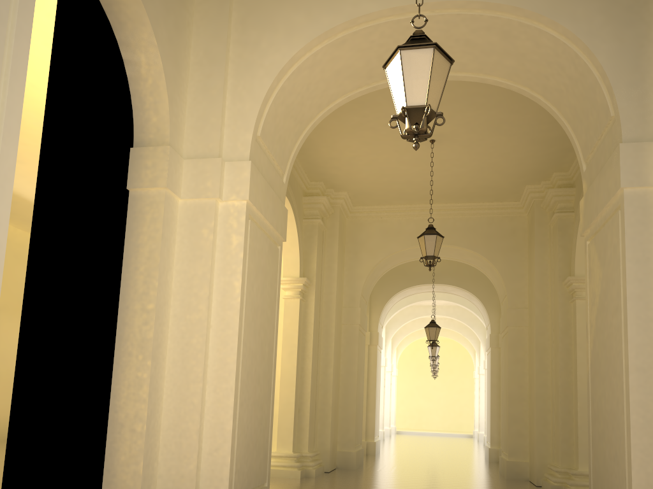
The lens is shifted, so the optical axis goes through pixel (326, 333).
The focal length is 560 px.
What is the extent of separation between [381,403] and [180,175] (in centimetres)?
2230

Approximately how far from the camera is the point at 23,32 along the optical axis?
8.78 feet

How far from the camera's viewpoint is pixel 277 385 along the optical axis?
40.7ft

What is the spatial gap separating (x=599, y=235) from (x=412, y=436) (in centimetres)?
2689

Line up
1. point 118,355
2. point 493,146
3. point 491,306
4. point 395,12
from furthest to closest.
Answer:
point 491,306 > point 493,146 > point 395,12 > point 118,355

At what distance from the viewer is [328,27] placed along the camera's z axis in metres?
5.87

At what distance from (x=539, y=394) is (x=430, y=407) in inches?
1094

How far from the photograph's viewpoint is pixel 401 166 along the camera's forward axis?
38.7 feet

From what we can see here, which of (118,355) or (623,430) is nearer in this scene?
(623,430)

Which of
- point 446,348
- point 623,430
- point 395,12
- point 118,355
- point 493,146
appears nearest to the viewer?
point 623,430

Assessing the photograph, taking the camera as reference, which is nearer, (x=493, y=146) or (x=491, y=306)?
(x=493, y=146)

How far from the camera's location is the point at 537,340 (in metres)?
12.2

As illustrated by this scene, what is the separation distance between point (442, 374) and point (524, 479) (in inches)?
1066

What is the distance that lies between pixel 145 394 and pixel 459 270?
14.5 m

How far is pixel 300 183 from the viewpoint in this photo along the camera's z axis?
12.3 m

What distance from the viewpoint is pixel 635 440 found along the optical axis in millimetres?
4777

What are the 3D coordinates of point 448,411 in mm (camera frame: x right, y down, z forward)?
(8559, 5488, 39139)

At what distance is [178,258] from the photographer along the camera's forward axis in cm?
573

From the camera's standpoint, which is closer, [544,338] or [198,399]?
[198,399]

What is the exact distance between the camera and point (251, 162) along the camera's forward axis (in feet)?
19.1

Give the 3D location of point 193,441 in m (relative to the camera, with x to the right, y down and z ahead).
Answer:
(-1.29, 1.05, 5.44)

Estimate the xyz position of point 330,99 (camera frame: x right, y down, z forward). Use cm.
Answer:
(5, -294, 700)

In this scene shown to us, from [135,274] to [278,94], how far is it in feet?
8.33
